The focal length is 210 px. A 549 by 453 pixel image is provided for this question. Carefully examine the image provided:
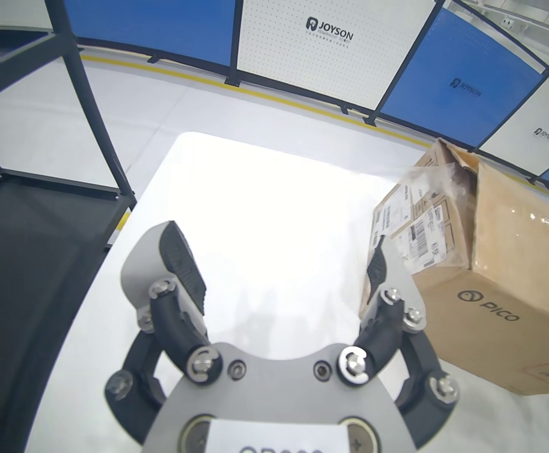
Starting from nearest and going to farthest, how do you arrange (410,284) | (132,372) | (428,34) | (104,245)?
(132,372) → (410,284) → (104,245) → (428,34)

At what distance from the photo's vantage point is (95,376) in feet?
0.586

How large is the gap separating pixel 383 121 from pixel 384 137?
29.0 cm

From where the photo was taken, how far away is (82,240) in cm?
43.6

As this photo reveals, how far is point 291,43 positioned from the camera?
168.5 centimetres

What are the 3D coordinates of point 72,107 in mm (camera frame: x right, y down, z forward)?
(-1324, -756, 1194)

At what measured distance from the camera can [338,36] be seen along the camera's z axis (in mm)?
1631

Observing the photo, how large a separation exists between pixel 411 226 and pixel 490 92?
2.876m

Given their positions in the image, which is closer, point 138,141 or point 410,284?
point 410,284

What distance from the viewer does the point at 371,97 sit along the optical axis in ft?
6.665

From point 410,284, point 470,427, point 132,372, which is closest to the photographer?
point 132,372

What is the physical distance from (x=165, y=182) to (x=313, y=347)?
1.069 feet

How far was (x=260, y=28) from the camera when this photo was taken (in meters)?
1.596

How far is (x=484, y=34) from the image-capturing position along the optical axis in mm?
1484

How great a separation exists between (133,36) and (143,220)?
92.49 inches

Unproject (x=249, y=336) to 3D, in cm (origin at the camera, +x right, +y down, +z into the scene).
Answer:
(-3.6, 12.8, 23.4)

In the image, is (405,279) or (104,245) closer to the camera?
(405,279)

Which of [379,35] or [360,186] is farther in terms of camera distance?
[379,35]

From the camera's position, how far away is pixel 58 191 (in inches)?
19.15

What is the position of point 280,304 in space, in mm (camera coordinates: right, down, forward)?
(0, 101, 264)

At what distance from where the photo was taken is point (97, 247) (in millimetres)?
436

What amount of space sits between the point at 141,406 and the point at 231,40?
2.318 metres

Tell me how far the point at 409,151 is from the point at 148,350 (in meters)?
2.600
